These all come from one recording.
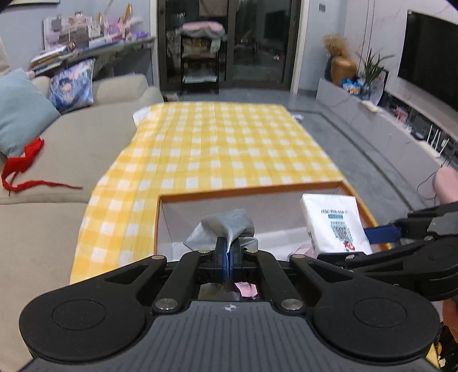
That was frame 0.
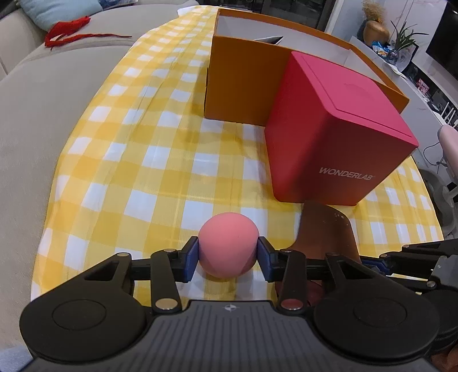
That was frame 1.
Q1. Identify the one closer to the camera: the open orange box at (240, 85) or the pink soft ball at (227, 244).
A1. pink soft ball

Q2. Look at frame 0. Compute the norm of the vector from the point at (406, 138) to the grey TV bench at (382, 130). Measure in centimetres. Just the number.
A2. 27.0

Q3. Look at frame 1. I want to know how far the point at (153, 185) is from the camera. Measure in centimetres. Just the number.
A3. 20.5

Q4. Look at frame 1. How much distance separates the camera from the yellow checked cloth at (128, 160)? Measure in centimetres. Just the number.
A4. 21.4

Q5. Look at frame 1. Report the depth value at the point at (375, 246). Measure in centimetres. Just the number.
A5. 20.6

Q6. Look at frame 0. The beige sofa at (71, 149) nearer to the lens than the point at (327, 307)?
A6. Nope

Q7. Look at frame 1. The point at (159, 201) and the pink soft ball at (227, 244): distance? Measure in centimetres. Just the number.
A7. 9.6

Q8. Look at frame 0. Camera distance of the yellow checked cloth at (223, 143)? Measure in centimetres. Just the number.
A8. 59.3

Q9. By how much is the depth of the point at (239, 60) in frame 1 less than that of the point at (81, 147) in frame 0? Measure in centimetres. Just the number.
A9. 37.8

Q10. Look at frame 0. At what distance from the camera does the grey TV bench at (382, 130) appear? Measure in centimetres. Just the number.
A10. 138.5

